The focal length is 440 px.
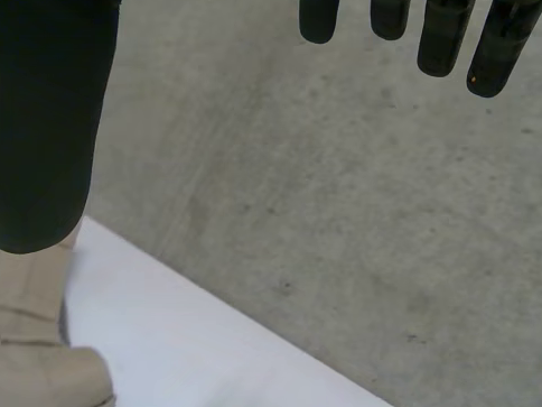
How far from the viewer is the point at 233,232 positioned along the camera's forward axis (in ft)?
2.314

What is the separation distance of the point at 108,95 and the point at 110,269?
0.292 meters

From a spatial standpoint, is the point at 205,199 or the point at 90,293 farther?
the point at 205,199

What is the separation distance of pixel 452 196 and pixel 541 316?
208 millimetres

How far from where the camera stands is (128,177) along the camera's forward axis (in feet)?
2.448

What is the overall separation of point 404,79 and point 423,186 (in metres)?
0.156

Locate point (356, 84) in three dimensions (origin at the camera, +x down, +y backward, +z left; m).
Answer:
(-0.173, -0.632, -0.125)

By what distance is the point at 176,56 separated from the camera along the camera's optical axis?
0.703m

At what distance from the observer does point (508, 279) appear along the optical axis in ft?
1.971

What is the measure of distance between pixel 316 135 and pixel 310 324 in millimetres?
291

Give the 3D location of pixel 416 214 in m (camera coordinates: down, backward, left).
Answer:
(0.016, -0.627, -0.210)

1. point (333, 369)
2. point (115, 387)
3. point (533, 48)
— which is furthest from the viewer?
point (333, 369)

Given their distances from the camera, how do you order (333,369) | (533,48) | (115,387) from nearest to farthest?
(115,387), (533,48), (333,369)

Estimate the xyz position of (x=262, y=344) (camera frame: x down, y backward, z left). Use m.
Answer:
(0.206, -0.650, 0.011)

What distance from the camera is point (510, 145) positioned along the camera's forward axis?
58.4cm

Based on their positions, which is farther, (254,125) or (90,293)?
(254,125)

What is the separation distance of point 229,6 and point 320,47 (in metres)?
0.158

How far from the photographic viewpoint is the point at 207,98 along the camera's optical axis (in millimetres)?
696

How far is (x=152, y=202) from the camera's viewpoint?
738 mm

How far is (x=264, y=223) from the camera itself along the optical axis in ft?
2.264

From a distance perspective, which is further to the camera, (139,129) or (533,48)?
(139,129)

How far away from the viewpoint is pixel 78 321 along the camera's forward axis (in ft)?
1.682

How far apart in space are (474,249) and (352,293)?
18.8cm
